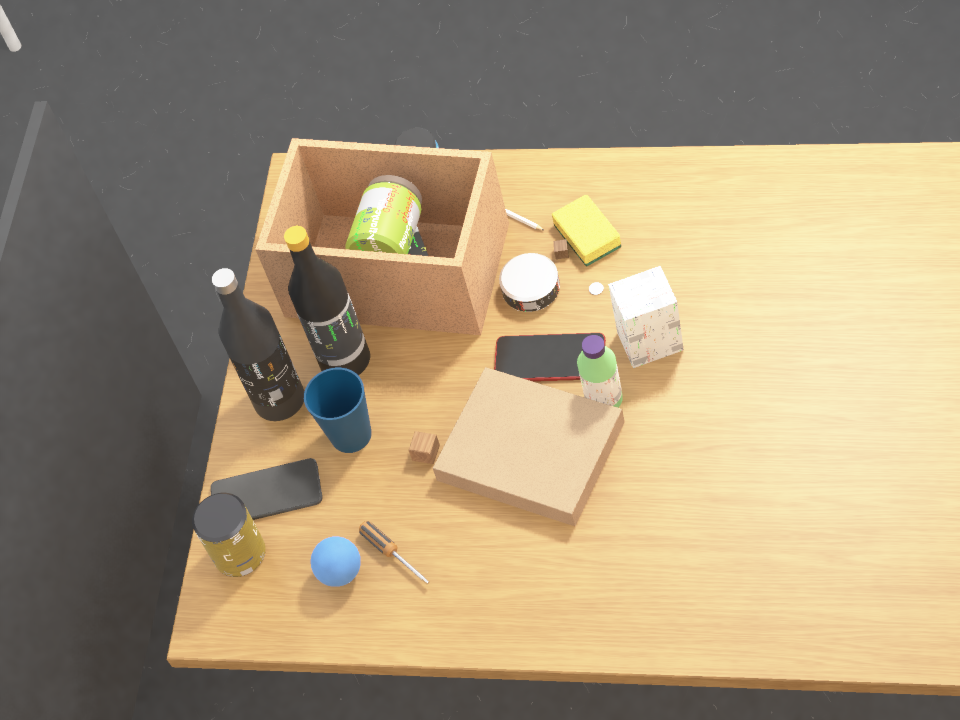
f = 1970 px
Prompt: what depth is the block at column 561, row 249 at
Response: roughly 2.86 meters

Prompt: What's the distance from my viewpoint to point column 650, row 319?
Response: roughly 2.67 meters

Prompt: Estimate how far from the lens the ball at column 335, row 561 is.
Response: roughly 2.59 meters

Prompt: Between point column 578, row 438 and the jar at column 386, row 216, what's the distance?
Response: roughly 0.42 meters

Prompt: What's the distance from my viewpoint to the jar at column 386, row 216?
Response: roughly 2.76 meters

Prompt: Roughly how far is the ball at column 335, row 561 from point column 305, row 277 in the actual scene?
Response: roughly 0.38 meters

Prompt: How much is the distance from the block at column 561, row 249 to point column 650, row 319?
Response: roughly 0.25 meters

